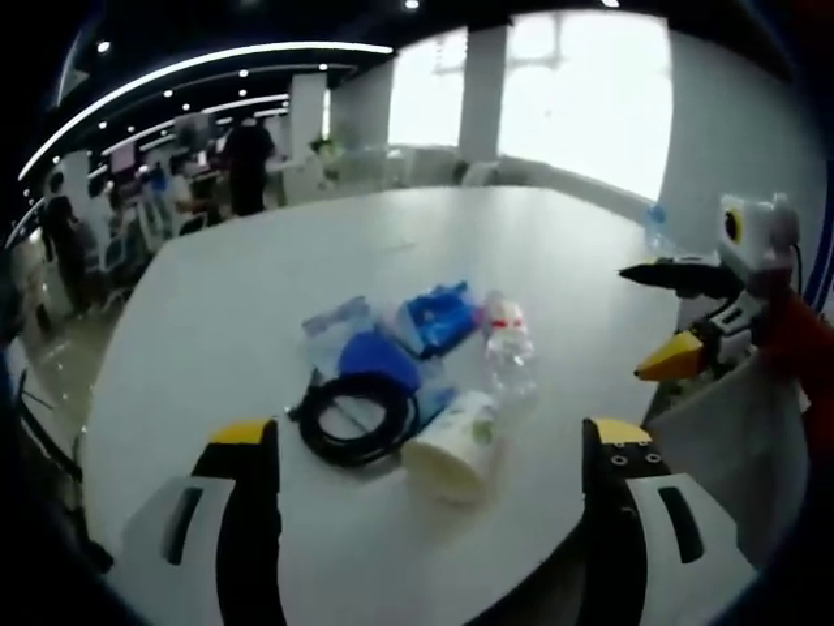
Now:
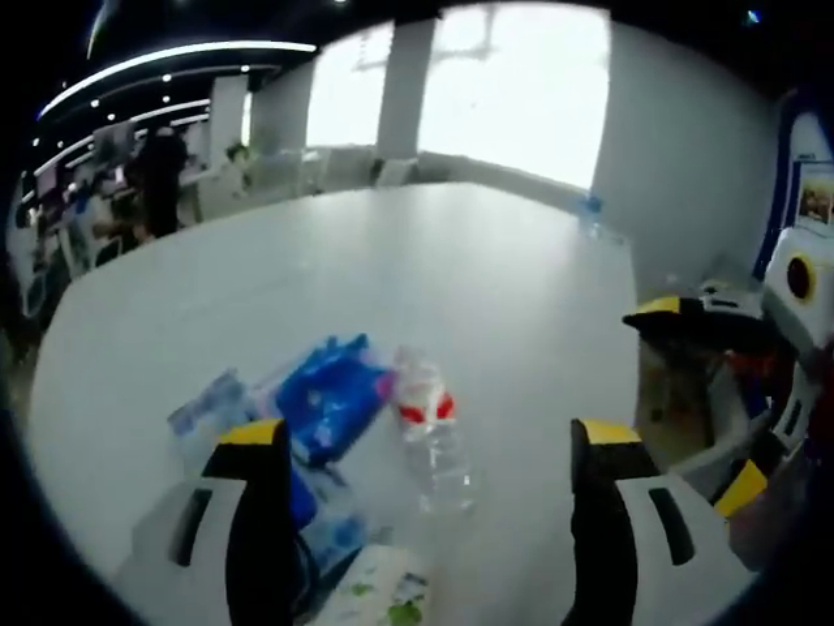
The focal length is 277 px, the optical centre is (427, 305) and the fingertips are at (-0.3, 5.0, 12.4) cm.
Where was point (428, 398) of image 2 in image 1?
[510, 316]
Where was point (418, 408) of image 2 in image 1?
[503, 320]
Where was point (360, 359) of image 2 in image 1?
[461, 298]
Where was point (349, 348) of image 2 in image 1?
[453, 289]
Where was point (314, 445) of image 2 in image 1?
[427, 341]
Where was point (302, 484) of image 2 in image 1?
[414, 368]
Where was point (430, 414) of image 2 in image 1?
[511, 323]
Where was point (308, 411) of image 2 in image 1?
[424, 322]
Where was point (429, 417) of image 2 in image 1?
[510, 325]
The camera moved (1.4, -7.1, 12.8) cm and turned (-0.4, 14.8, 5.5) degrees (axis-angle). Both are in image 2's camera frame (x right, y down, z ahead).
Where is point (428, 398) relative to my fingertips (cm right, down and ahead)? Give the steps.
In image 1: (510, 316)
Lens distortion: small
With the camera's turn undone = (510, 316) rotated by (0.4, -14.8, -5.5) degrees = (437, 309)
Shift in y = 309 − 398 = -89 px
Pixels from centre = 309 − 305 = 4 px
Depth = (focal length × move down − pixels from centre × move ahead) ÷ shift = (277 × (-7.1) − 4 × 12.8) ÷ (-89) = (-1966.7 − 51.2) ÷ (-89) = -2017.9 ÷ (-89) = 22.7 cm
Right of the camera ≈ 0.1 cm
Down from the camera ≈ 7.9 cm
Offset = (right, down, depth) − fingertips = (0.1, 7.9, 22.7) − (-0.3, 5.0, 12.4) = (0.4, 2.9, 10.3) cm
Would the fingertips close on that exact spot? no
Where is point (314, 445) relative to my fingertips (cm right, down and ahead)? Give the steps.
In image 1: (427, 341)
Lens distortion: too large to triangulate
Depth by eye ≈ 19.4 cm
Right of the camera ≈ -9.3 cm
Down from the camera ≈ 11.5 cm
Offset = (right, down, depth) − fingertips = (-9.3, 11.5, 19.4) − (-0.3, 5.0, 12.4) = (-9.0, 6.5, 7.0) cm
Would the fingertips close on that exact spot? no
